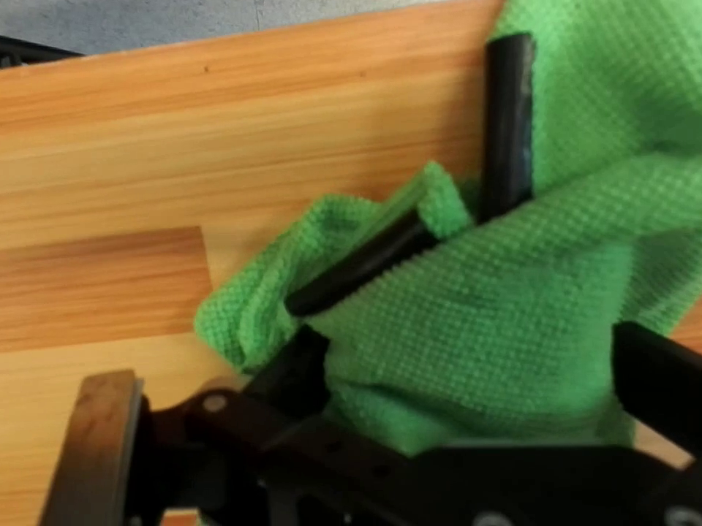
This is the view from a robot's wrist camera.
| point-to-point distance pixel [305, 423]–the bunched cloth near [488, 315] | 5.9 centimeters. |
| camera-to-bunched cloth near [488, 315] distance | 13.4 centimeters. |
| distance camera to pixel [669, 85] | 12.0 centimeters. |
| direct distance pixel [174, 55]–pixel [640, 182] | 12.5 centimeters. |
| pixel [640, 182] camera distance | 12.0 centimeters. |
